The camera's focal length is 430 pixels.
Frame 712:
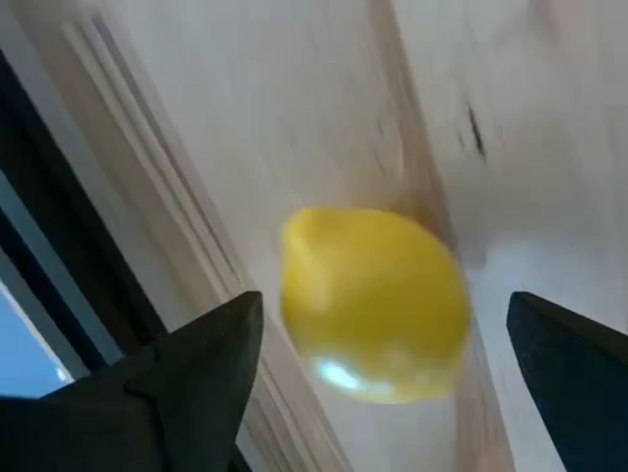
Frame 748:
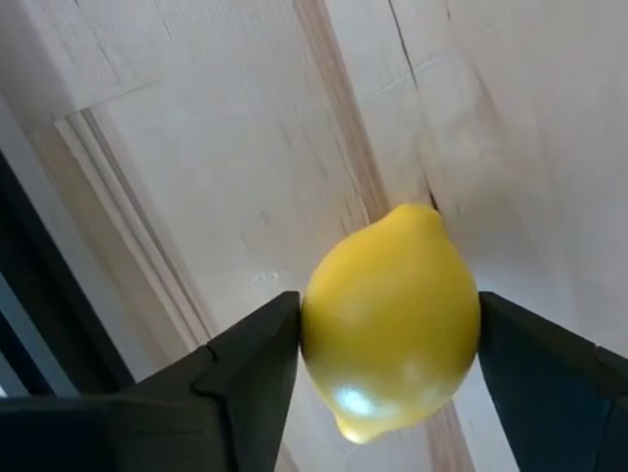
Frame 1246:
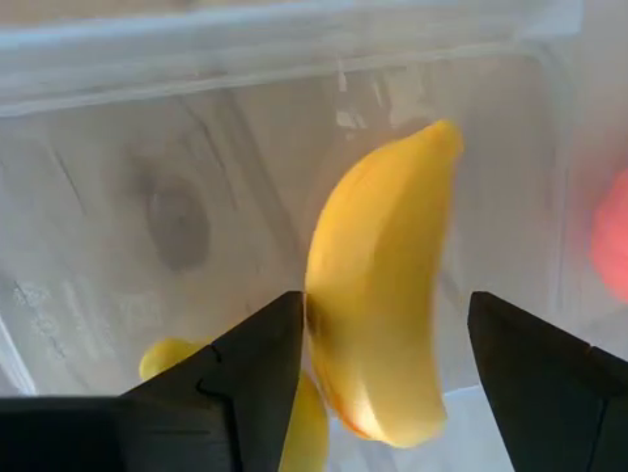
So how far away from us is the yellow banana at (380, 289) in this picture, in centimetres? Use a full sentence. Seen from the camera, the yellow banana at (380, 289) lies at a depth of 10.1 centimeters.
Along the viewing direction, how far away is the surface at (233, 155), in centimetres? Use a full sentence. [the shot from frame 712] The camera is separated from the surface at (233, 155) by 11.2 centimeters.
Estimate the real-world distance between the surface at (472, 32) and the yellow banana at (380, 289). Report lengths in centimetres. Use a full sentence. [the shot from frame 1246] The 3D distance between the surface at (472, 32) and the yellow banana at (380, 289) comes to 7.2 centimeters.
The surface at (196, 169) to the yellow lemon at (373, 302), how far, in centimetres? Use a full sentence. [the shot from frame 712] In the real scene, the surface at (196, 169) and the yellow lemon at (373, 302) are separated by 5.8 centimeters, point to point.
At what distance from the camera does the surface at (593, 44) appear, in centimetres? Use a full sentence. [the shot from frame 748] The distance from the camera to the surface at (593, 44) is 9.7 centimeters.
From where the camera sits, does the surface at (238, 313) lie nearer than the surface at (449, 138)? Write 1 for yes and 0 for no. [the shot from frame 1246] 0
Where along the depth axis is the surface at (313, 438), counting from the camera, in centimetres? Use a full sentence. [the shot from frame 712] The surface at (313, 438) has a depth from the camera of 14.8 centimeters.
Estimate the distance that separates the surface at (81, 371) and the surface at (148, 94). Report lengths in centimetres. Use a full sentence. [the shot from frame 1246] Measured in 3D, the distance from the surface at (81, 371) to the surface at (148, 94) is 8.4 centimeters.
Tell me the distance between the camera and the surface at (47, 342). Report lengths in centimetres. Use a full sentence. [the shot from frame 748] Along the camera's viewing axis, the surface at (47, 342) is 12.4 centimeters out.
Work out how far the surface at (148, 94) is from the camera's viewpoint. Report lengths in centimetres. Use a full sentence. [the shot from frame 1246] The camera's distance to the surface at (148, 94) comes out to 10.8 centimeters.
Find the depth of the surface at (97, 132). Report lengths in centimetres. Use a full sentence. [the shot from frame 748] Looking through the camera, the surface at (97, 132) is about 11.4 centimeters away.
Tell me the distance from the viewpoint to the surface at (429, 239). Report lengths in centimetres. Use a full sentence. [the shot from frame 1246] The surface at (429, 239) lies at roughly 10.4 centimeters from the camera.
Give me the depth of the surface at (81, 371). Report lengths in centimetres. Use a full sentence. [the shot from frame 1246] The surface at (81, 371) lies at roughly 13.3 centimeters from the camera.
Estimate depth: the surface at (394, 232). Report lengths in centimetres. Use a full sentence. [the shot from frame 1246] The estimated depth of the surface at (394, 232) from the camera is 10.0 centimeters.
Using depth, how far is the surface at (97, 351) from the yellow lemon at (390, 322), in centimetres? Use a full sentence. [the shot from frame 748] The surface at (97, 351) and the yellow lemon at (390, 322) sit about 9.5 centimeters from each other.
